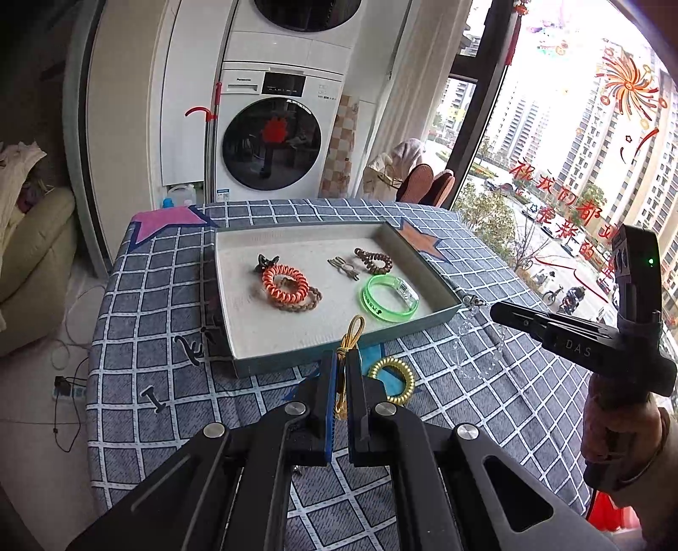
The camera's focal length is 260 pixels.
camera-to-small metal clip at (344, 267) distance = 371 mm
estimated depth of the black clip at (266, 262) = 319 mm
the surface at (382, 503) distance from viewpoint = 164 mm
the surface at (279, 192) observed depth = 1300 mm
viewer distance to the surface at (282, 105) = 963 mm
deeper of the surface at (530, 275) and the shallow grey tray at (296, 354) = the surface at (530, 275)
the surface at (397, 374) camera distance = 269 mm
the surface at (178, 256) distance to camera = 321 mm
